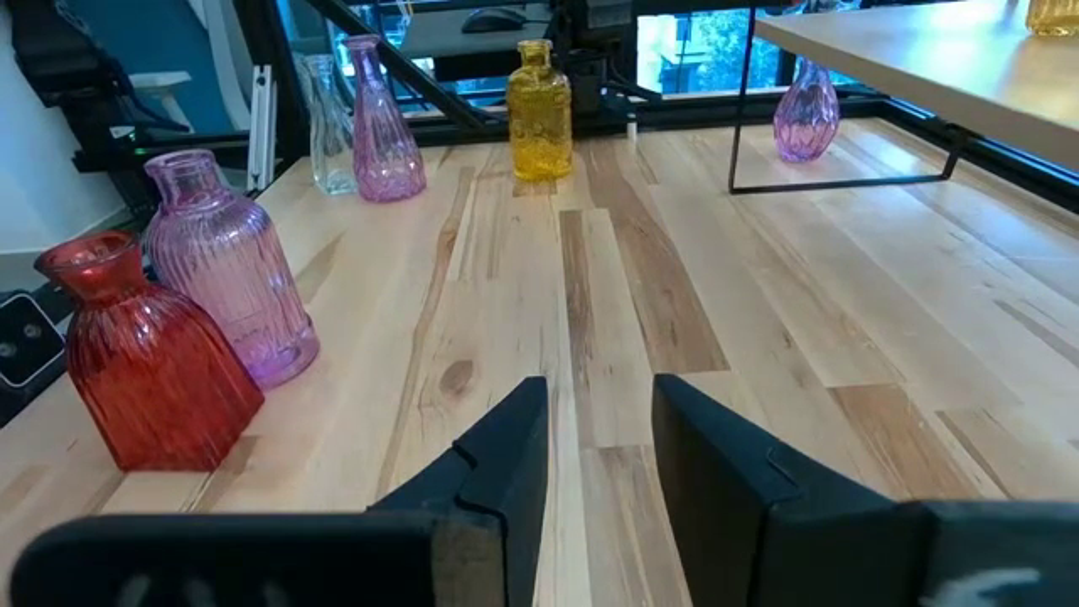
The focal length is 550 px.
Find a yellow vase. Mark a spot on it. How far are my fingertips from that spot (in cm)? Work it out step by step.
Where the fingertips would meet: pixel (603, 400), depth ≈ 10.9 cm
Yellow vase: pixel (536, 90), depth ≈ 51.7 cm
Ahead = object depth - fingertip depth = 51.7 - 10.9 = 40.8 cm
Right of the fingertips ≈ -2.3 cm
Down from the fingertips ≈ -22.2 cm
Distance = sqrt(ahead^2 + right^2 + down^2) = sqrt(40.8^2 + (-2.3)^2 + (-22.2)^2) = 46.5 cm
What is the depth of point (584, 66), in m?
0.625
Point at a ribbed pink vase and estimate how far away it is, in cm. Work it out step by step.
Pixel: (211, 243)
Edges: (158, 188), (315, 355)
Size in the image = sqrt((315 - 158)^2 + (355 - 188)^2) = 229 px
Real size ≈ 12.0 cm
Distance from the camera = focal length * real size / size in the image = 550 * 12.0 / 229 = 28.8 cm
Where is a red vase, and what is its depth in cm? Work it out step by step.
Pixel: (166, 388)
Edges: (86, 237), (210, 469)
Size in the image = sqrt((210 - 86)^2 + (469 - 237)^2) = 263 px
Real size ≈ 11.8 cm
Distance from the camera = focal length * real size / size in the image = 550 * 11.8 / 263 = 24.7 cm
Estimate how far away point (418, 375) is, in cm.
31.7
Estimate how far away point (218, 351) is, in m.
0.273
